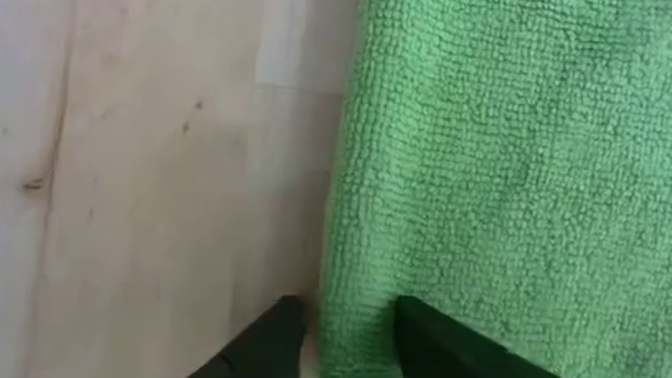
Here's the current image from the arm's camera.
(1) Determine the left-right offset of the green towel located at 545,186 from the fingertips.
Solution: right: 4.0 cm
